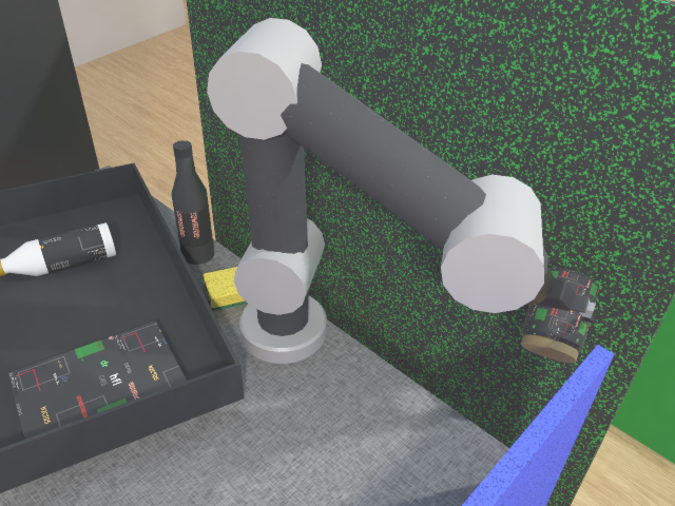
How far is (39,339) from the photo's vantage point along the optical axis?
0.99 metres

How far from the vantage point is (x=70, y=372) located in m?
0.92

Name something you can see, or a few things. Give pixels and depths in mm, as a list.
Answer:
- bottle (58, 252): 1087 mm
- jar (558, 325): 833 mm
- book (93, 378): 908 mm

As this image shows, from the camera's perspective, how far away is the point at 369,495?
80.0cm

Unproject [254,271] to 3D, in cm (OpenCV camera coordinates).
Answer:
(-11.5, 2.6, 87.1)

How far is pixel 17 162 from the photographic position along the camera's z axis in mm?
1341

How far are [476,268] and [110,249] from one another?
735 mm

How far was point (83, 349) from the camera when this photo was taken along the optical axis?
951 millimetres

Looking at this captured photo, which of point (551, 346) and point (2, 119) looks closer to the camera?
point (551, 346)

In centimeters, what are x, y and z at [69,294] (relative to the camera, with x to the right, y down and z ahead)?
(-45.6, 7.1, 107.7)

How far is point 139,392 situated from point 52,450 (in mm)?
133

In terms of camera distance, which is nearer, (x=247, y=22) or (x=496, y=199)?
(x=496, y=199)

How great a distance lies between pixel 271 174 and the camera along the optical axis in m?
0.79

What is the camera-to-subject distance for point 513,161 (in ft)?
3.13

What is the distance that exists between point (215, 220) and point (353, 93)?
0.73 metres

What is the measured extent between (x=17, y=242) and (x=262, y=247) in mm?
584

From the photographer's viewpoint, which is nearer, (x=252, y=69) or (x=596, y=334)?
(x=252, y=69)

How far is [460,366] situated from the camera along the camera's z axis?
1.27 metres
